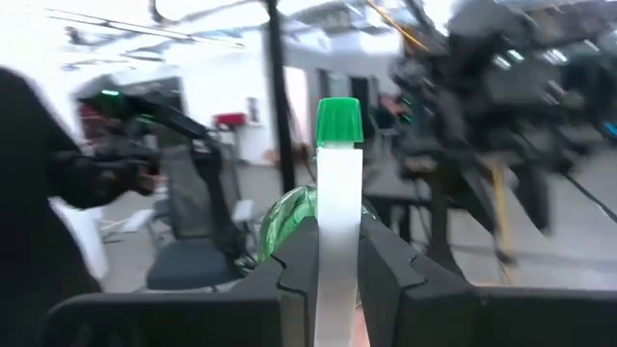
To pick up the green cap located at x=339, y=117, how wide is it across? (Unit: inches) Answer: 0.5 inches
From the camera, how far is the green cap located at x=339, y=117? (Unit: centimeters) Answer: 9.6 centimeters
